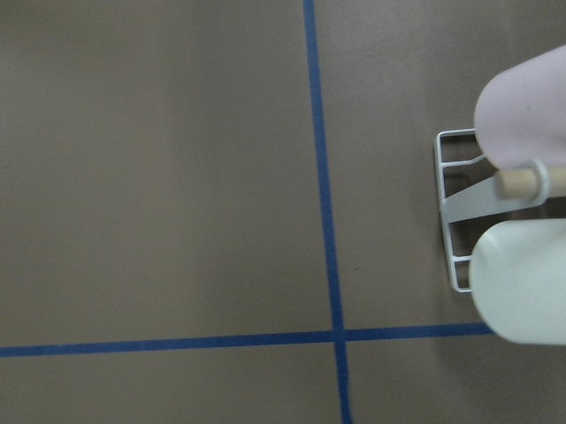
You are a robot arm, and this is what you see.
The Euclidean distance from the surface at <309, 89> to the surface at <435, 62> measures 11.1 centimeters.
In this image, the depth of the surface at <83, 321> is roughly 39.2 centimeters.
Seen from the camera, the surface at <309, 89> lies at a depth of 37.0 centimeters.
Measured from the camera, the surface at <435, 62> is 35.2 centimeters away.
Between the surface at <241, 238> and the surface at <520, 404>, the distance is 26.5 centimeters.
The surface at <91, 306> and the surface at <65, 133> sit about 17.4 centimeters from each other.
